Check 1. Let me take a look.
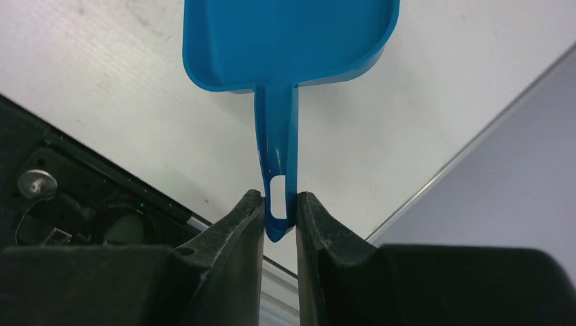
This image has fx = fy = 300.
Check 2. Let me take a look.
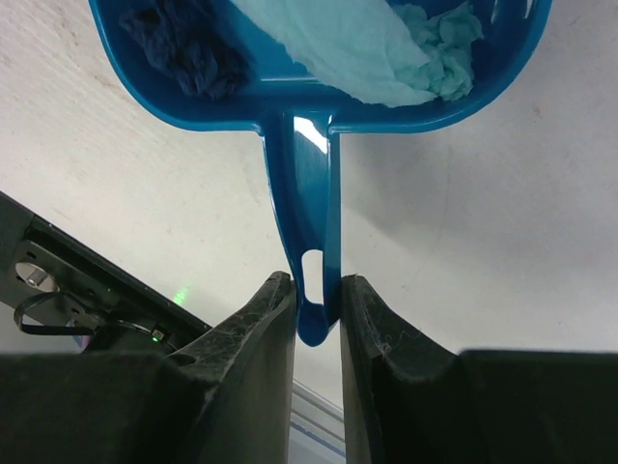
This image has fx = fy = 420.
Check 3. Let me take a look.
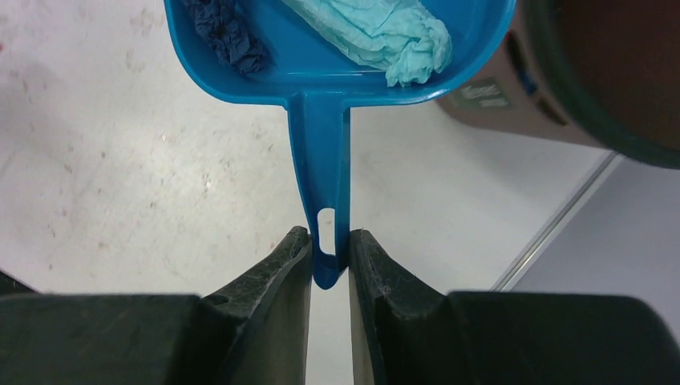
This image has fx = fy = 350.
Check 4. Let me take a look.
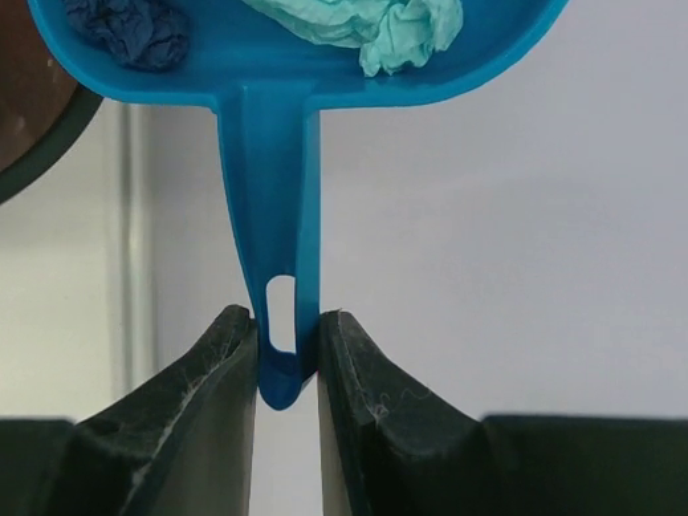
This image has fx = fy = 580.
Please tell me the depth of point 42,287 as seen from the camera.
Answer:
0.405 meters
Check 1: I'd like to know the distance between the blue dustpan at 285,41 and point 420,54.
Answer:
0.215 meters
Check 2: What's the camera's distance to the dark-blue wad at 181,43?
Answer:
0.124 meters
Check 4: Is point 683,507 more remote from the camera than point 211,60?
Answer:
nope
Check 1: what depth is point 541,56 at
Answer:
0.331 meters
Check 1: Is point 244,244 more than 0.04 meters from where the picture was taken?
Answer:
yep
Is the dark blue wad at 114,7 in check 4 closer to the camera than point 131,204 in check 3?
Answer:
yep
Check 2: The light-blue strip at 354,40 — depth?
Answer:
0.110 meters
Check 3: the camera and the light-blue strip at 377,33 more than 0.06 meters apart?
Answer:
yep
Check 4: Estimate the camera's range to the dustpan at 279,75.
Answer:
0.122 meters
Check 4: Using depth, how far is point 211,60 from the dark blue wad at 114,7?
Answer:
0.024 meters
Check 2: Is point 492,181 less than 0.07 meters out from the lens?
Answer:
nope
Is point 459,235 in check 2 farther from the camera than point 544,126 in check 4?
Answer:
nope
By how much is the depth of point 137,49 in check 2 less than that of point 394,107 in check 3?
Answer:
0.277 meters
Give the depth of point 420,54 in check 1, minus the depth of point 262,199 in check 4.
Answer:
0.171 meters
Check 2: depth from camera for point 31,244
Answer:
0.264 meters
